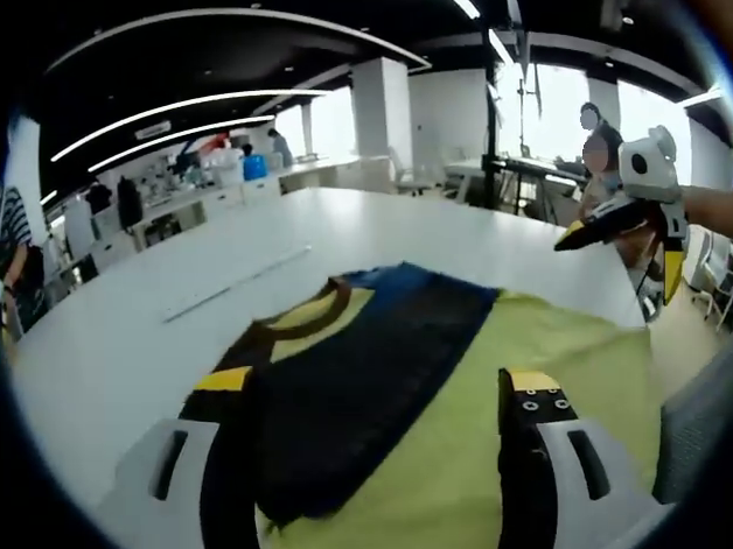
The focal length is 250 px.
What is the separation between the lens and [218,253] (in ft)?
1.583

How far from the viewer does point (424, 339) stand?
0.745 ft

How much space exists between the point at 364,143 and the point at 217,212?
291.3 cm

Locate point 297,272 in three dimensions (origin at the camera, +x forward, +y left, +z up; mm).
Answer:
(381, 110, 3)

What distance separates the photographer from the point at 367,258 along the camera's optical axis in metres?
0.406

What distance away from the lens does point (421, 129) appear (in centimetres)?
396.9

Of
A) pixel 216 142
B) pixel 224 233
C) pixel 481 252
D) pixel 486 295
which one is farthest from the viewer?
pixel 216 142

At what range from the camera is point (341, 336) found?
0.243 meters

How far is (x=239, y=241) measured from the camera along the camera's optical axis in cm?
53.2

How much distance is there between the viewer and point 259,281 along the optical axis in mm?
364

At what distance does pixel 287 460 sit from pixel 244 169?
256.7cm

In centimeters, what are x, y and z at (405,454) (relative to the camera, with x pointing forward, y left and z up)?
(13.5, -2.5, -12.3)

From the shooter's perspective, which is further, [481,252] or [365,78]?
[365,78]

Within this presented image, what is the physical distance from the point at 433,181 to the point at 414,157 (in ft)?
3.601

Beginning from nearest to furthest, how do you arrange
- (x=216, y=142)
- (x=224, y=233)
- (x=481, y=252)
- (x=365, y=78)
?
(x=481, y=252), (x=224, y=233), (x=365, y=78), (x=216, y=142)

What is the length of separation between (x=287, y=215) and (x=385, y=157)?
2893 mm

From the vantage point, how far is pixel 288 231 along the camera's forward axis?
1.837 ft

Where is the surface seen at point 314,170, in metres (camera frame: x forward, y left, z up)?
(2.662, 0.611, 1.201)

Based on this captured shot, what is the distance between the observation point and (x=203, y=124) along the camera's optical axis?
4.316 m

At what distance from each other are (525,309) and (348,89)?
5.555 meters

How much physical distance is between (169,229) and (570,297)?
5086 millimetres

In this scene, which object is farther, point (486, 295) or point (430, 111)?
point (430, 111)

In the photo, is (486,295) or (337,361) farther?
(486,295)
